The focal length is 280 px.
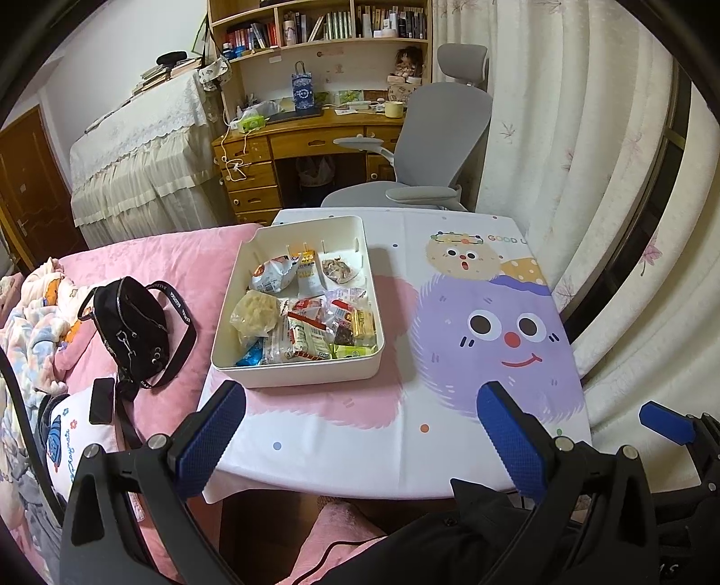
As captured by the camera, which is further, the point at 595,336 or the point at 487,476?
the point at 595,336

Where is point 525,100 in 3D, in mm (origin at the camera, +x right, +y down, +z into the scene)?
(396, -486, 429)

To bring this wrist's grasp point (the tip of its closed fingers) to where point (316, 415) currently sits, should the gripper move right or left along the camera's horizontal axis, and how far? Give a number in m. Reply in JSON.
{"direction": "left", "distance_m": 0.061}

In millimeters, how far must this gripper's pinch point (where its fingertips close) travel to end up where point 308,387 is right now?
303

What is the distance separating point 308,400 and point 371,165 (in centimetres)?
125.7

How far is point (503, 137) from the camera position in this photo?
55.8 centimetres

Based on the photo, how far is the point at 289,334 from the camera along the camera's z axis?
0.398 metres

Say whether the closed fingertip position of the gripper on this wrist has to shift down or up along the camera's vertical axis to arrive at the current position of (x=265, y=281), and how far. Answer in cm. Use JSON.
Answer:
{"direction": "up", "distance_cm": 7.9}

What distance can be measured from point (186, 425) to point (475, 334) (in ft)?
1.504

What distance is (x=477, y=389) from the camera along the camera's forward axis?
389 millimetres

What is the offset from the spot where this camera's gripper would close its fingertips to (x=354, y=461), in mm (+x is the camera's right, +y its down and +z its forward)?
(-6, 178, 206)

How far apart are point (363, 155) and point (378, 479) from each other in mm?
1550

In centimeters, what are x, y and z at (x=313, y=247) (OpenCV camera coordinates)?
(-9.7, -12.4, 58.1)

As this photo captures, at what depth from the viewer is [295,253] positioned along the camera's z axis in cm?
58.6

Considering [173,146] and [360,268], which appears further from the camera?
[173,146]

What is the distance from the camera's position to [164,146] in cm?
109.3

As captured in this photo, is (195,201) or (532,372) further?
(195,201)

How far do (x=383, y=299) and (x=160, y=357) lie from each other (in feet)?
1.887

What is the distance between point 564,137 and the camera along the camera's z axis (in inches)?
14.30

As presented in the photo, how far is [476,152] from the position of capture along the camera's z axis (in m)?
0.739

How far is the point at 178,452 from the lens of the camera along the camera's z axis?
0.063 m

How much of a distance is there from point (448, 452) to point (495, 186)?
70.0 cm

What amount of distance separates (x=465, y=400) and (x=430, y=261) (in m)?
0.303

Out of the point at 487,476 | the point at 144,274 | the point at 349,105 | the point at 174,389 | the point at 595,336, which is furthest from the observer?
the point at 349,105

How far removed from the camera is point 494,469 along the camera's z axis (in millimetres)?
308

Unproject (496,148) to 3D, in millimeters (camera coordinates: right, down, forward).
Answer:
(375, -428, 599)

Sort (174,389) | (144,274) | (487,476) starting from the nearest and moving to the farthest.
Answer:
(487,476) < (174,389) < (144,274)
